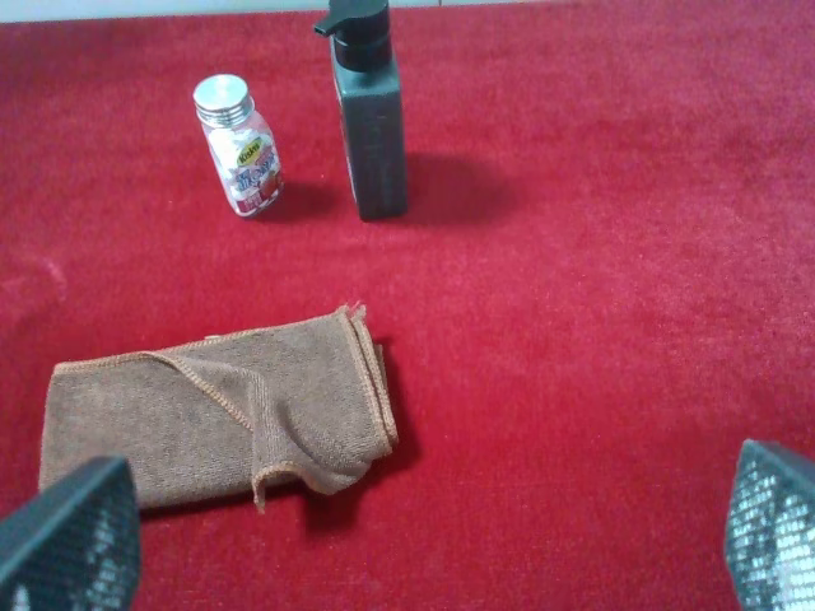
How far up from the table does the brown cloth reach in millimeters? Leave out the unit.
48
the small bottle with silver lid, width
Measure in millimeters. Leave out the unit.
39
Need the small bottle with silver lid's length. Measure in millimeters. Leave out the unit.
91
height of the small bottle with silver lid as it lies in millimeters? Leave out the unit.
85
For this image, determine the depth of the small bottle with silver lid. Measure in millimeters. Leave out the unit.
470
